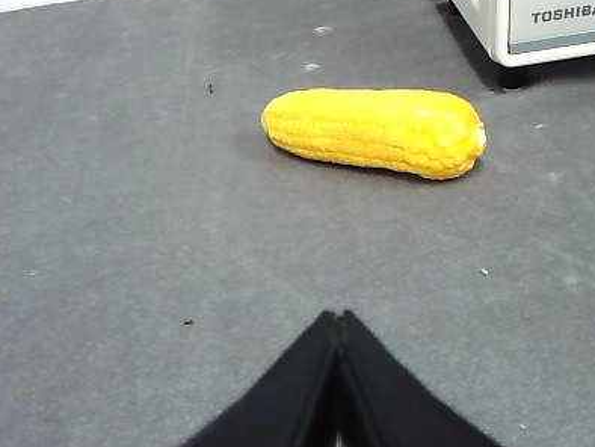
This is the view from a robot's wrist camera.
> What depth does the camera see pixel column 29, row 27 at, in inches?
approx. 26.6in
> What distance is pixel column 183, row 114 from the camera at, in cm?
approx. 47.0cm
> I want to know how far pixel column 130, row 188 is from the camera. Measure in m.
approx. 0.401m
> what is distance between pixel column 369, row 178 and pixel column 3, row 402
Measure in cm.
approx. 20.2cm
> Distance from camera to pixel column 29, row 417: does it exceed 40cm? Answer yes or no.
no
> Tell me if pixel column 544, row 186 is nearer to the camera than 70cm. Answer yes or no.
yes
